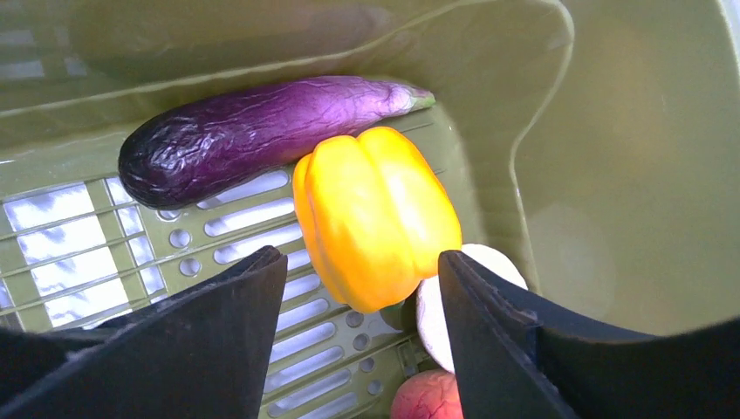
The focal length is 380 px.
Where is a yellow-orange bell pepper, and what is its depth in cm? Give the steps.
Position in the image: (379, 222)
Endpoints: (333, 137), (411, 293)
Apparent size = √((411 − 333)² + (293 − 137)²) = 174 px
True size ≈ 7.9 cm
Depth = focal length × true size / apparent size = 380 × 7.9 / 174 = 17.3 cm
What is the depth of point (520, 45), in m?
0.17
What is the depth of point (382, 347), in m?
0.24
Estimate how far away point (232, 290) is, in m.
0.10
